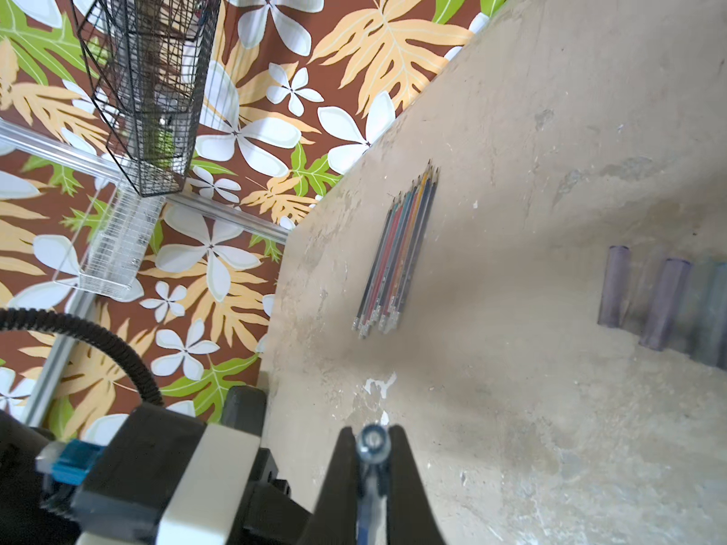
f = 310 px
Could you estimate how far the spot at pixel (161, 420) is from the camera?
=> around 11 cm
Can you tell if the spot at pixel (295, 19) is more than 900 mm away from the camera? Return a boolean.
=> false
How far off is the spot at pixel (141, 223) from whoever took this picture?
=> around 66 cm
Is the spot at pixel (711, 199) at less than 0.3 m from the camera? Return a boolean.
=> true
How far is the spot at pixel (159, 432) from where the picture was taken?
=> around 11 cm
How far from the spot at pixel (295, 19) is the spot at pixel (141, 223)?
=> around 50 cm
